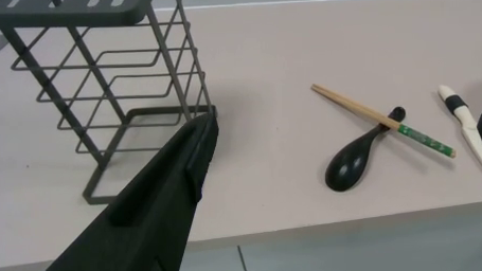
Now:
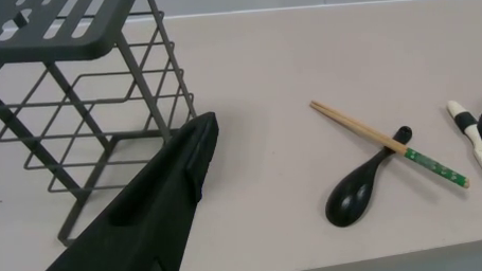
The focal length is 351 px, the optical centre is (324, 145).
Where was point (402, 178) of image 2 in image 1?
[394, 150]
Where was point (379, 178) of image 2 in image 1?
[374, 150]
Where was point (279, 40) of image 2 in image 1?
[282, 31]
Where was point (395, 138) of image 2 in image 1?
[390, 116]
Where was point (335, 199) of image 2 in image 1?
[333, 168]
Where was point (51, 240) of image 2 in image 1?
[75, 199]
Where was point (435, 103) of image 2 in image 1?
[427, 88]
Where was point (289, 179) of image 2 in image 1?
[292, 151]
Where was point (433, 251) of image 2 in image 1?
[421, 212]
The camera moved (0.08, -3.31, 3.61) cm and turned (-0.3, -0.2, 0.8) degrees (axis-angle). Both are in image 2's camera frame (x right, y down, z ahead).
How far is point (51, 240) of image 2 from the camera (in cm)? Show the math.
Same point in image 1: (75, 199)
Lens distortion: small
Corrected for the turn = (75, 199) rotated by (0.3, 0.2, -0.8) degrees = (78, 200)
Parallax in y = 200 − 240 = -40 px
Pixels from centre = 200 − 145 = 55 px
Depth = (focal length × move down − pixels from centre × move ahead) / parallax = (351 × (-3.31) − 55 × 3.61) / (-40) = (-1161.81 − 198.55) / (-40) = -1360.36 / (-40) = 34.0 cm
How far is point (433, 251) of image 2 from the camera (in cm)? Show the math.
Same point in image 1: (421, 212)
Lens distortion: small
Corrected for the turn = (421, 212) rotated by (0.3, 0.2, -0.8) degrees = (423, 209)
Parallax in y = 209 − 251 = -42 px
Pixels from centre = 209 − 145 = 64 px
Depth = (focal length × move down − pixels from centre × move ahead) / parallax = (351 × (-3.31) − 64 × 3.61) / (-42) = (-1161.81 − 231.04) / (-42) = -1392.85 / (-42) = 33.2 cm
